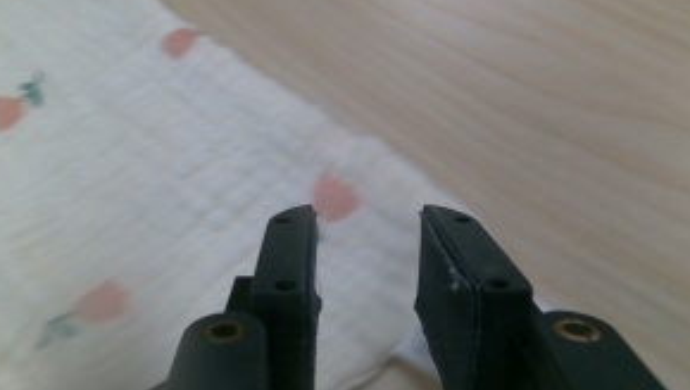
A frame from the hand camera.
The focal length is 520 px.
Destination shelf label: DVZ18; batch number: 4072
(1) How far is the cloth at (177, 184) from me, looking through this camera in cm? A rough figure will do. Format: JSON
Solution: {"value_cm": 17}
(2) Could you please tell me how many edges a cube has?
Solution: A cube has twelve edges.
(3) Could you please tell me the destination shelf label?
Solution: The label is DVZ18.
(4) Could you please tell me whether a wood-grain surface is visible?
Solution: Yes, a wood-grain surface is visible.
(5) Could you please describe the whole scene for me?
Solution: A white cloth with a pinkish-red fruit-like print lies on a light wood-grain surface. Two dark gripper fingers reach in from the bottom of the view, and the picture is slightly blurry.
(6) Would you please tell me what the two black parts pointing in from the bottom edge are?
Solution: They are the fingers of a gripper.
